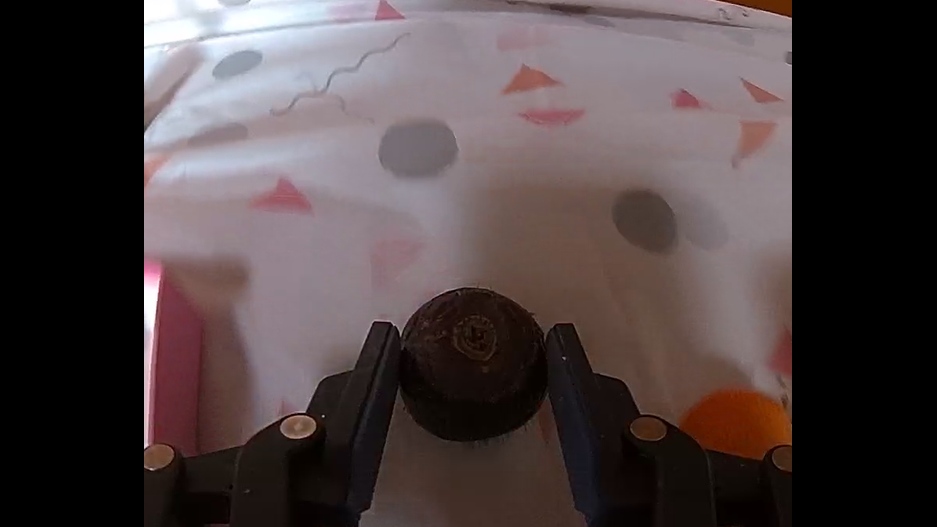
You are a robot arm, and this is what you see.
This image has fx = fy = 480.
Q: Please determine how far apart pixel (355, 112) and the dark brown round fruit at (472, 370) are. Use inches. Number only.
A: 5.7
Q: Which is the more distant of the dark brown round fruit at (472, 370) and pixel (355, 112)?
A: pixel (355, 112)
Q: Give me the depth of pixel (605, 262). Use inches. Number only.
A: 7.2
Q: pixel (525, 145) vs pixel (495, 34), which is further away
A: pixel (495, 34)
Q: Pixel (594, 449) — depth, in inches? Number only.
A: 3.1
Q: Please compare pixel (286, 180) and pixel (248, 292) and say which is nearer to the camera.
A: pixel (248, 292)
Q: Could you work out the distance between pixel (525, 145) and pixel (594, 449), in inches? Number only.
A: 5.4
